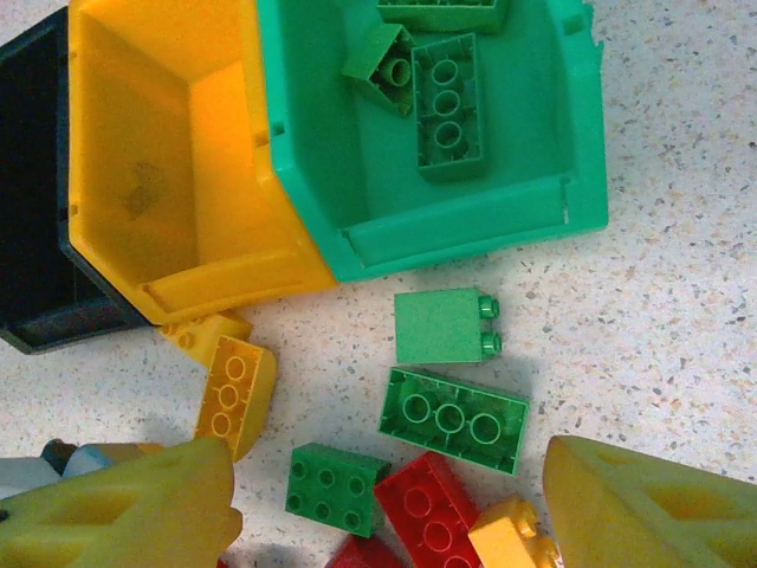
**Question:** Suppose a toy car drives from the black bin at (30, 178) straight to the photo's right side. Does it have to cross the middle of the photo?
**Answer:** yes

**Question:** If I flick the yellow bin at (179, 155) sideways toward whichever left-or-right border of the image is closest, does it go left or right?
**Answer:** left

